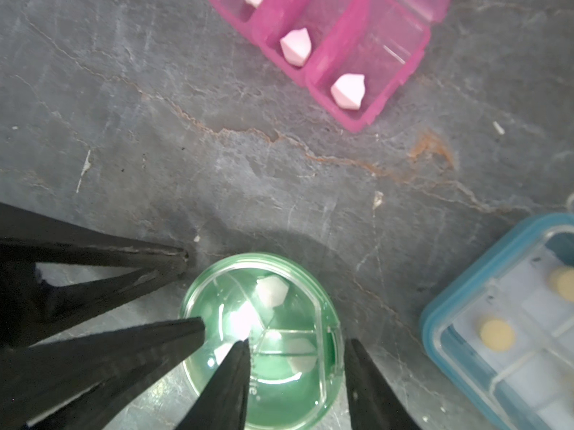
- Measured from the camera, is the spot at x=222, y=51 farther than the spot at x=33, y=246? Write 1 for yes and 0 for no.
= 1
- How far is the spot at x=534, y=76 from where the picture was taken? Report lengths in m. Round it. Leave out the unit.
= 0.09
- As seen in the photo, which lies farther from the camera: the spot at x=350, y=124 or the spot at x=300, y=112?
= spot at x=300, y=112
